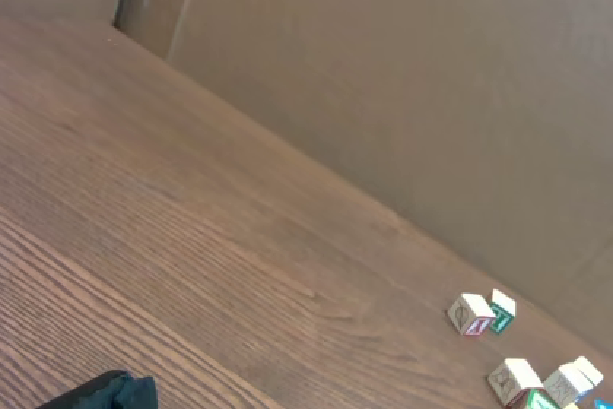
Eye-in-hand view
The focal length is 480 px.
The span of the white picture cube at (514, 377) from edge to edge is 3.9 cm.
